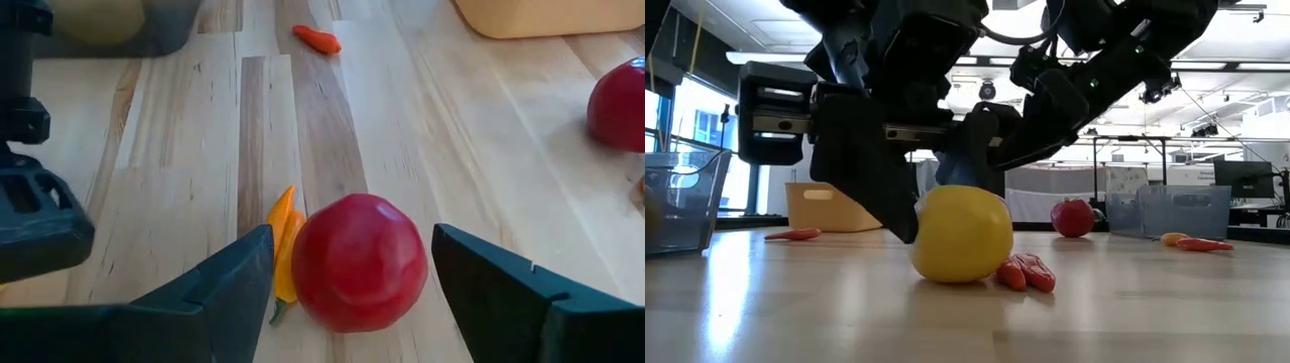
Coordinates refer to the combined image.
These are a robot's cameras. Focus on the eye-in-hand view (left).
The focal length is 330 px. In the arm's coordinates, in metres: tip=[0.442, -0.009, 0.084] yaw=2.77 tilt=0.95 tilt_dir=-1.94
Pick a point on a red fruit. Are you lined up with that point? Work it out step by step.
Red fruit: at (360, 263)
Going straight down, the gripper lands at: (353, 272)
Gap right in the image ≈ 0.003 m
Gap up in the image ≈ 0.003 m
Image right, in the arm's axes = (cos(yaw), sin(yaw)) = (cos(2.77), sin(2.77)) = (-0.932, 0.363)
Image up, in the arm's axes = (-sin(yaw), cos(yaw)) = (-0.363, -0.932)
Move = gap right × image right + gap up × image up = 0.003 × (-0.932, 0.363) + 0.003 × (-0.363, -0.932) = (-0.004, -0.002) m
Goal = tip + move = (0.442, -0.009) + (-0.004, -0.002) = (0.438, -0.011) m
Length of the move = √((-0.004)² + (-0.002)²) = 0.004 m
Lined up (within 0.02 m)? 0.004 < 0.02, so yes
